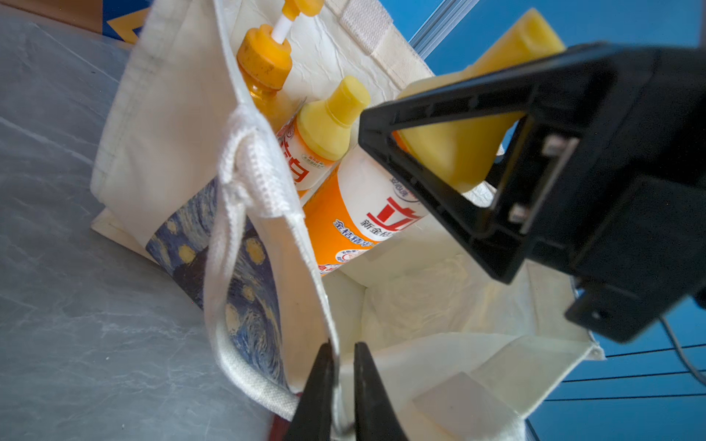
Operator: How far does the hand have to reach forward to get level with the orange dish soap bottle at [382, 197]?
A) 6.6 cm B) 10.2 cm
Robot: A
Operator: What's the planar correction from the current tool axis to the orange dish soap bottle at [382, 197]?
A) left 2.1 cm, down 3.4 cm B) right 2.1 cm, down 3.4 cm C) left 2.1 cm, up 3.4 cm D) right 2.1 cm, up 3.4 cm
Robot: D
